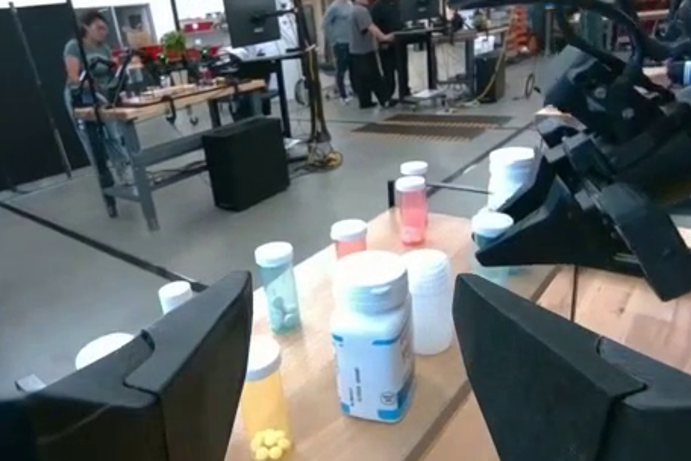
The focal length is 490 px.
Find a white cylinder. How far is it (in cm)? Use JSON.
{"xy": [428, 261], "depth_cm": 30.1}
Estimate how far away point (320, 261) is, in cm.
45.6
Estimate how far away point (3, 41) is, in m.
4.03
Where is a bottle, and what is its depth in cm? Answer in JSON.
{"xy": [370, 316], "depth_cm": 24.5}
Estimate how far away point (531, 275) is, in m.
0.39
